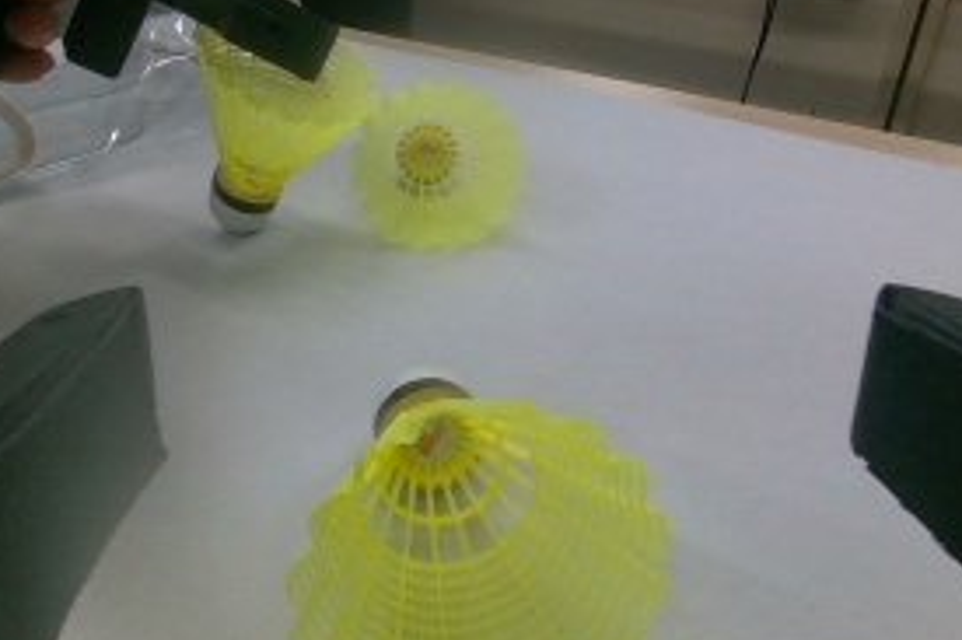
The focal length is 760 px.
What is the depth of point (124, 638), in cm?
15.1
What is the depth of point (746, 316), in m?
0.254
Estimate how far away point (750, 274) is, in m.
0.277
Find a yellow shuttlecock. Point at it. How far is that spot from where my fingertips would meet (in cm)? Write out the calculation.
Where the fingertips would meet: pixel (496, 309), depth ≈ 11.2 cm
Yellow shuttlecock: pixel (439, 159), depth ≈ 29.3 cm
Forward = object depth - fingertip depth = 29.3 - 11.2 = 18.1 cm
Right of the fingertips ≈ -0.8 cm
Down from the fingertips ≈ -4.7 cm
Straight-line distance = √(forward² + right² + down²) = √(18.1² + (-0.8)² + (-4.7)²) = 18.7 cm
